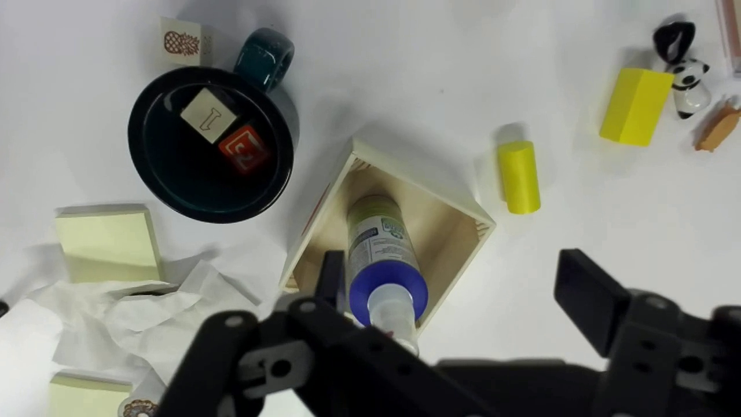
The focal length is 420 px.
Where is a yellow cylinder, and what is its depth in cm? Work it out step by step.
Position in the image: (518, 178)
Edges: (514, 142), (523, 214)
Size in pixels = sqrt((523 - 514)**2 + (214 - 142)**2) = 73 px
Real size ~ 6.5 cm
Distance = focal length * real size / size in pixels = 420 * 6.5 / 73 = 37.4 cm
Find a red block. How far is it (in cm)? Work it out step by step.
Position in the image: (244, 148)
Edges: (232, 133), (258, 167)
Size in pixels = sqrt((258 - 232)**2 + (167 - 133)**2) = 43 px
Real size ~ 3.2 cm
Distance = focal length * real size / size in pixels = 420 * 3.2 / 43 = 31.3 cm
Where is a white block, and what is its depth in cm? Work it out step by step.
Position in the image: (208, 114)
Edges: (195, 130), (221, 102)
Size in pixels = sqrt((221 - 195)**2 + (130 - 102)**2) = 38 px
Real size ~ 2.9 cm
Distance = focal length * real size / size in pixels = 420 * 2.9 / 38 = 32.1 cm
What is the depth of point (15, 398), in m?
0.450
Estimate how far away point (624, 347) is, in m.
0.091
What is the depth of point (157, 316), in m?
0.386
